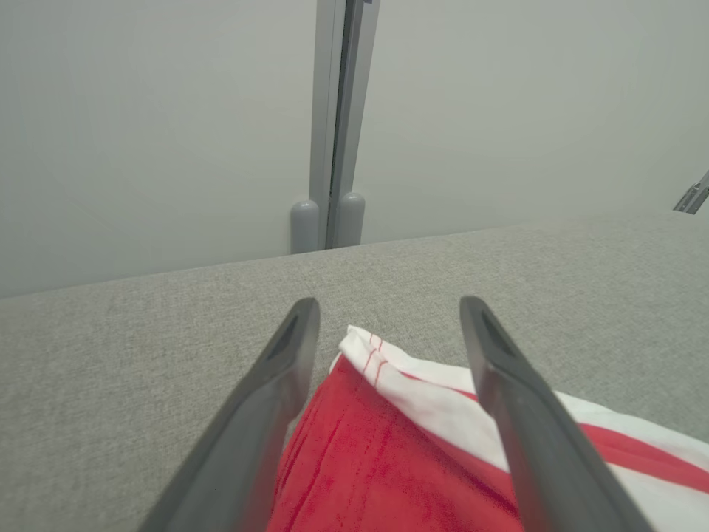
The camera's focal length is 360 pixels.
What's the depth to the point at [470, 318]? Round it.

about 0.09 meters

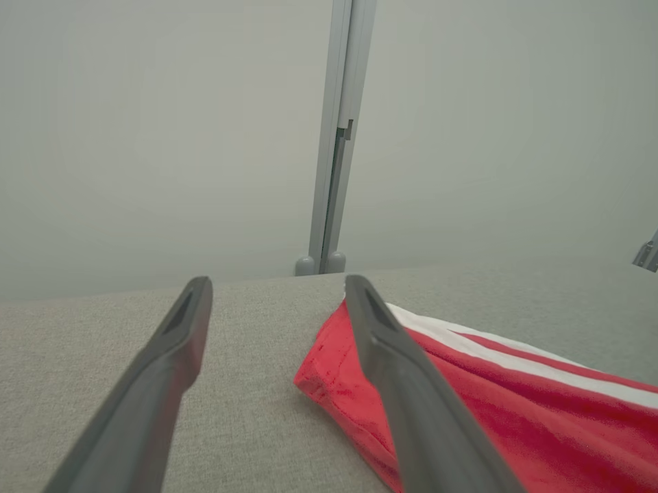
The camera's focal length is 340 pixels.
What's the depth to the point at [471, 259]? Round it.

about 0.86 meters

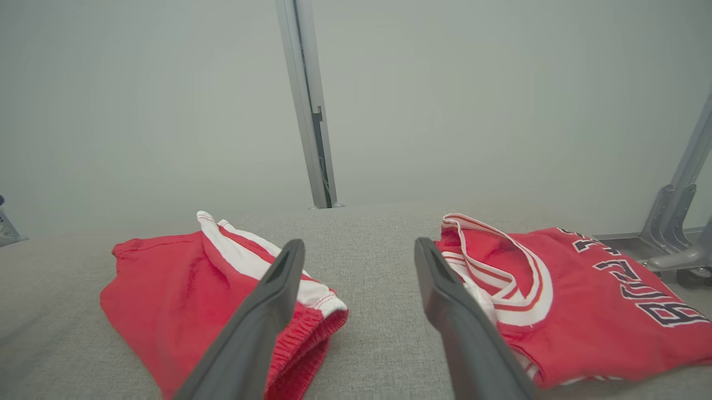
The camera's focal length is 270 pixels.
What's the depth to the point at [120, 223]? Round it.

about 0.81 meters

